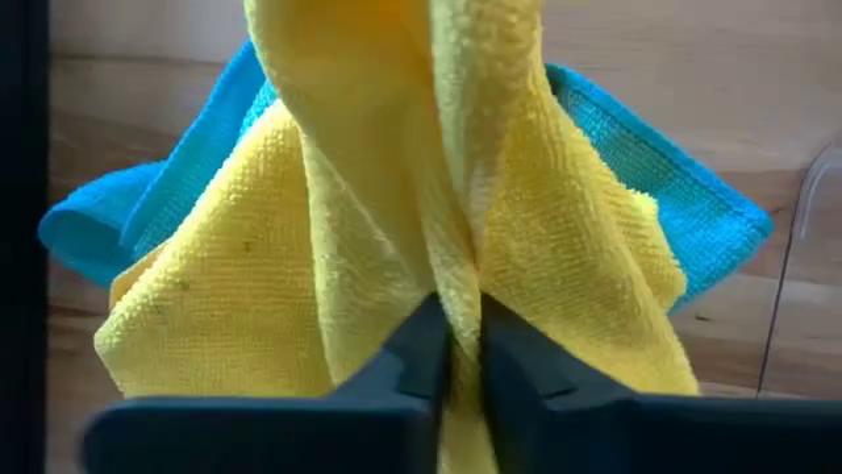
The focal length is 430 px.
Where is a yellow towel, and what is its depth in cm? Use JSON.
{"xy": [413, 183], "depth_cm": 9.6}
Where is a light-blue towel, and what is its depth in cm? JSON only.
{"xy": [717, 228], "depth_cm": 13.0}
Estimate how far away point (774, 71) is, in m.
0.151
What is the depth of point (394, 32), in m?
0.086
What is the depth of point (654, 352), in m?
0.111
